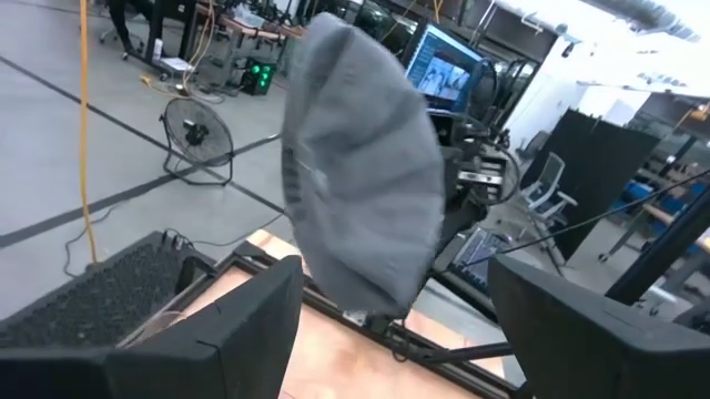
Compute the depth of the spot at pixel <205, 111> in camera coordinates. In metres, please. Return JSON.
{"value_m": 2.56}
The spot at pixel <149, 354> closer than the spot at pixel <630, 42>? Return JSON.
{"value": true}
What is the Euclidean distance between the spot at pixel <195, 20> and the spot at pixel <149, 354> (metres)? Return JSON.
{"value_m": 5.26}
